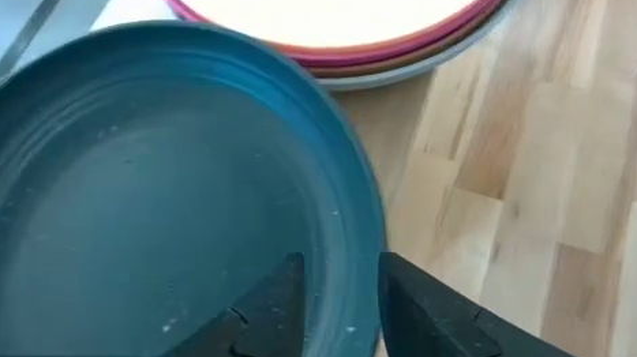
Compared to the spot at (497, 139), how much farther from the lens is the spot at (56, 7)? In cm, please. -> From the viewpoint, the spot at (56, 7) is farther than the spot at (497, 139) by approximately 137.2 centimetres.
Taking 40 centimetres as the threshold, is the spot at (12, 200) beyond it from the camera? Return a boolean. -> False
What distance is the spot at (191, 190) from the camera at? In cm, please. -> The distance between the lens and the spot at (191, 190) is 18.3 centimetres.
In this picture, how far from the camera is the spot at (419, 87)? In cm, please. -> The spot at (419, 87) appears at a camera distance of 22.1 centimetres.
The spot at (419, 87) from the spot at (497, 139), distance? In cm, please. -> Between the spot at (419, 87) and the spot at (497, 139), the distance is 17.7 centimetres.
